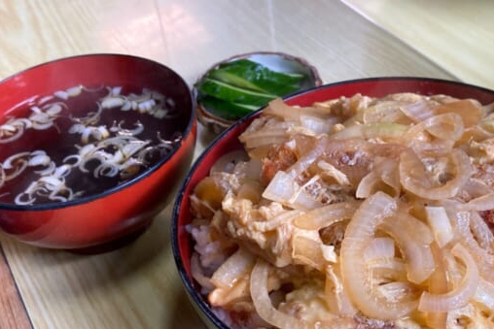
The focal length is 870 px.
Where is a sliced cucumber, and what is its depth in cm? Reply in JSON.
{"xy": [257, 78], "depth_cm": 60.6}
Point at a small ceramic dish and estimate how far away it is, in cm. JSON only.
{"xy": [264, 61], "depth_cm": 62.3}
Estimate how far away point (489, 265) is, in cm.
41.9
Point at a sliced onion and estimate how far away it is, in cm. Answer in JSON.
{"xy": [361, 268], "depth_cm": 41.4}
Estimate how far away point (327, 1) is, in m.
0.724
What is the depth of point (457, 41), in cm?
65.3
